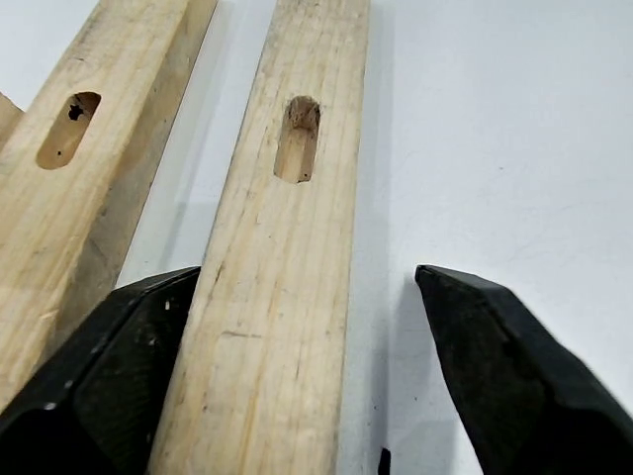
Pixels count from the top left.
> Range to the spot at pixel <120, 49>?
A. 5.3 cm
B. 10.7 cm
B. 10.7 cm
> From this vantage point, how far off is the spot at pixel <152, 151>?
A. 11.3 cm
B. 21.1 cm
A. 11.3 cm
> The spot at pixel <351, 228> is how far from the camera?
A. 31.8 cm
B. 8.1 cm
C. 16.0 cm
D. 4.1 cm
B. 8.1 cm
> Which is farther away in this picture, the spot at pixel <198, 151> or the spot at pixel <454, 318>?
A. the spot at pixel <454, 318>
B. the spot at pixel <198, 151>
B. the spot at pixel <198, 151>
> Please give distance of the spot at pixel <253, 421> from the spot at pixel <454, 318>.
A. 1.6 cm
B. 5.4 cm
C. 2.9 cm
B. 5.4 cm
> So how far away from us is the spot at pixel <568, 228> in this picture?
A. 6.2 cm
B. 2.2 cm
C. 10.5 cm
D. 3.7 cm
C. 10.5 cm
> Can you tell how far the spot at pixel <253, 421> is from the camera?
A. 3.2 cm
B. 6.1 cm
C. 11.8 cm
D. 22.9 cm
B. 6.1 cm
